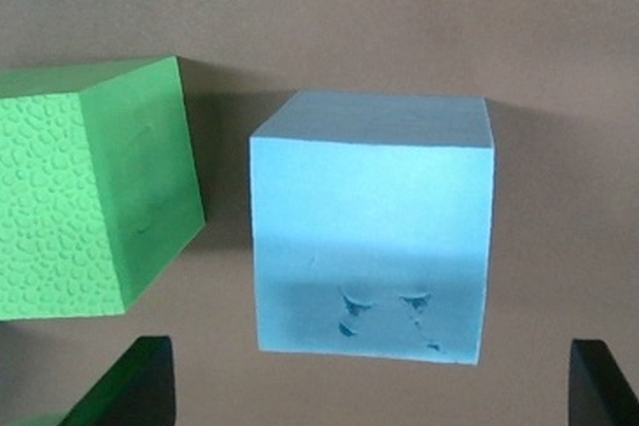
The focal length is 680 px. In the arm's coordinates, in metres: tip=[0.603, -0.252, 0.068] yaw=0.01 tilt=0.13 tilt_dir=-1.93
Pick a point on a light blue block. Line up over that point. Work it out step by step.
Light blue block: pixel (370, 246)
Spot straight below the gripper: (376, 345)
Offset right in the picture ≈ -0.001 m
Offset up in the picture ≈ 0.028 m
Picture right, in the arm's axes = (cos(yaw), sin(yaw)) = (cos(0.01), sin(0.01)) = (1.000, 0.010)
Picture up, in the arm's axes = (-sin(yaw), cos(yaw)) = (-0.010, 1.000)
Move = offset right × picture right + offset up × picture up = -0.001 × (1.000, 0.010) + 0.028 × (-0.010, 1.000) = (-0.001, 0.028) m
Target = tip + move = (0.603, -0.252) + (-0.001, 0.028) = (0.602, -0.224) m
Distance to move = √((-0.001)² + 0.028²) = 0.028 m
Lined up before the move (within 0.02 m)? 0.028 ≥ 0.02, so no
